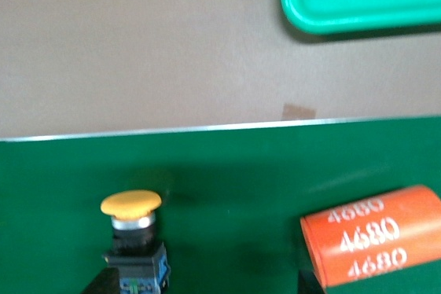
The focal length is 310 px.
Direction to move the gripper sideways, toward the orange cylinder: right.
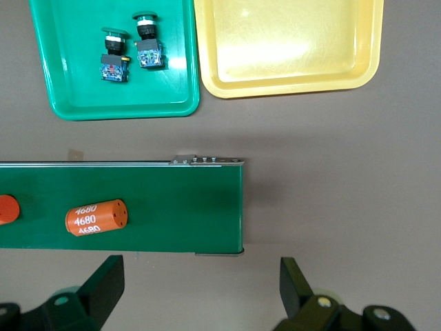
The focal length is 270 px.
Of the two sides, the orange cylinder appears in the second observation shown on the left.
